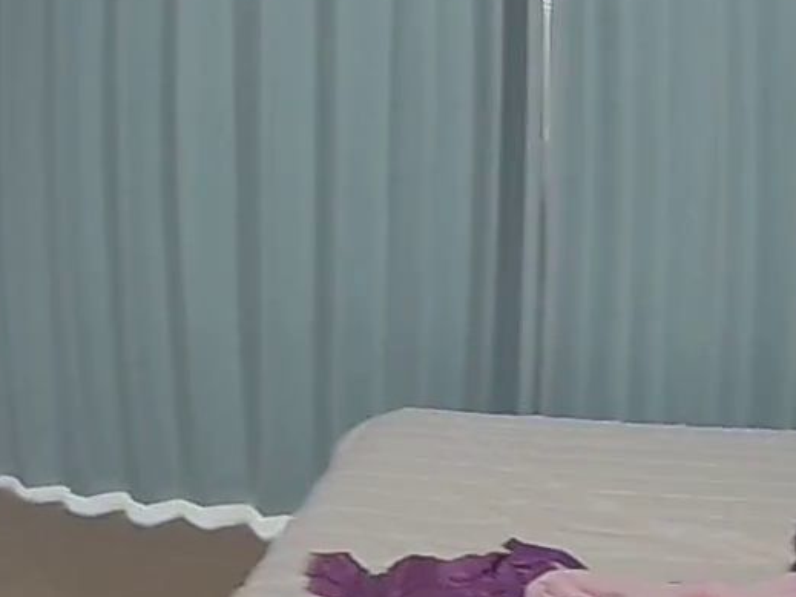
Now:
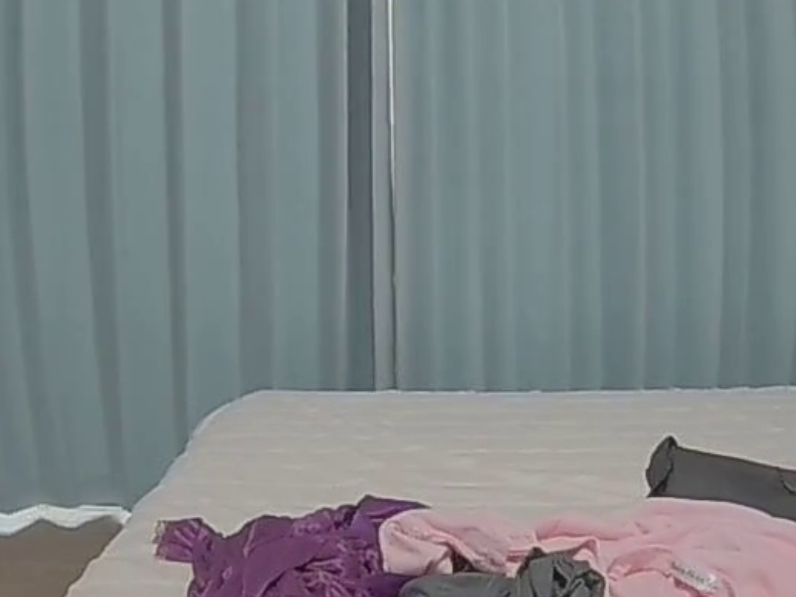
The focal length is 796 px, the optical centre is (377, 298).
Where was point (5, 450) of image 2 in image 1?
[150, 443]
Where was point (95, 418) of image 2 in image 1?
[238, 417]
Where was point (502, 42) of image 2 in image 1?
[661, 61]
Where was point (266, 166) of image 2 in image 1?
[419, 180]
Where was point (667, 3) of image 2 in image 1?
out of view
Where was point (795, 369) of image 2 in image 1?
out of view
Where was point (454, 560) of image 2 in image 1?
out of view
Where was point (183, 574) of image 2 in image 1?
out of view
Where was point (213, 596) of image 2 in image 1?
out of view
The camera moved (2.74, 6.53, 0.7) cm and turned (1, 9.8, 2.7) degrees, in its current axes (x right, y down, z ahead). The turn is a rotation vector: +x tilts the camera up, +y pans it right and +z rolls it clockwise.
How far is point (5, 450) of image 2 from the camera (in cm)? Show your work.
Same point in image 1: (150, 443)
Lens distortion: too large to triangulate
Depth by eye: about 190.8 cm
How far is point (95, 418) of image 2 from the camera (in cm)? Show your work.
Same point in image 1: (238, 417)
Lens distortion: too large to triangulate
Depth by eye: about 189.1 cm
